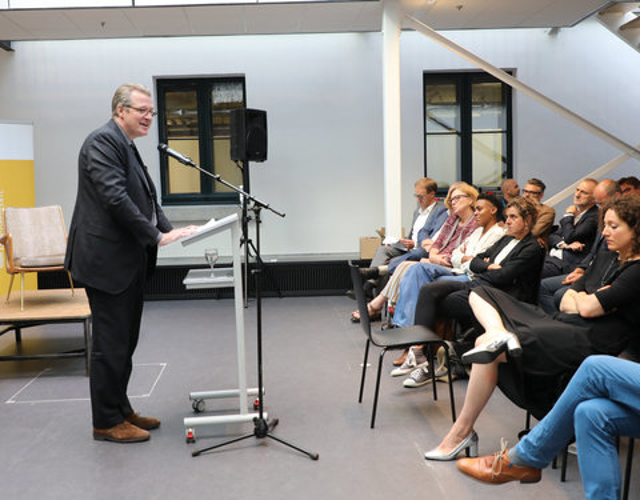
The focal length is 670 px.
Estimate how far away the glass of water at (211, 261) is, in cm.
380.4
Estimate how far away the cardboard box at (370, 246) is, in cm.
745.3
